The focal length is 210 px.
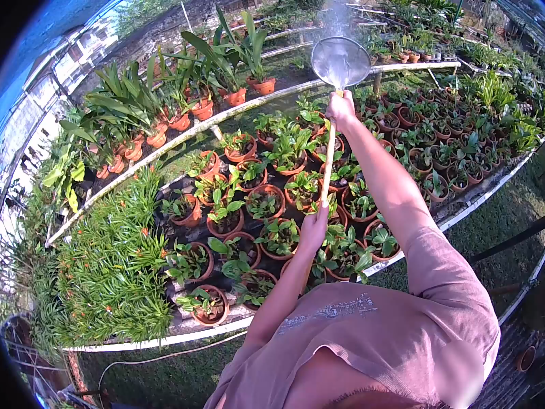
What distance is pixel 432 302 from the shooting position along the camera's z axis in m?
0.176

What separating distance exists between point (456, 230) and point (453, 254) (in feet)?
5.317

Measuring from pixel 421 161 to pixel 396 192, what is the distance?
28.94 inches

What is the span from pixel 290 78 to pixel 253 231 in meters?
2.537

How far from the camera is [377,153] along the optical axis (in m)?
0.385

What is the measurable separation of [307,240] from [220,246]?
0.395 meters

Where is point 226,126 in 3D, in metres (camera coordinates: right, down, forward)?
(-0.542, -0.885, 2.230)

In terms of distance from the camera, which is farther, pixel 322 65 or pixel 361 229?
pixel 361 229

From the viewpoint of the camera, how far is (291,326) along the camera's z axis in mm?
340

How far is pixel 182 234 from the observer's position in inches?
41.54

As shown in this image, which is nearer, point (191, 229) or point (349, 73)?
point (349, 73)

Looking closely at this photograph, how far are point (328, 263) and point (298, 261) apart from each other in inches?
11.60

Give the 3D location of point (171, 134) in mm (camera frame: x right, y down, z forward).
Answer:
(-1176, -800, 2130)

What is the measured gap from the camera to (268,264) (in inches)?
35.04

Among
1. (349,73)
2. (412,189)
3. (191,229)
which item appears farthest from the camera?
(191,229)

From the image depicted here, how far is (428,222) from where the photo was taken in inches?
10.65

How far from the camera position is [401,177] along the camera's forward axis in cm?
34.2

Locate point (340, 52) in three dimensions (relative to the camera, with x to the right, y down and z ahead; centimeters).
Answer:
(20.9, -51.2, 53.6)

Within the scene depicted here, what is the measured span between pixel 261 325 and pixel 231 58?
162.9 centimetres

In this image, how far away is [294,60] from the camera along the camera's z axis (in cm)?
270.8

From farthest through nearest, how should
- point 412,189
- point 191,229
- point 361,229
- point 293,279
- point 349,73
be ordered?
point 191,229 → point 361,229 → point 349,73 → point 293,279 → point 412,189

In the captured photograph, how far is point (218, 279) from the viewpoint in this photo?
928 mm

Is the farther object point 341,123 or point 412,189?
point 341,123
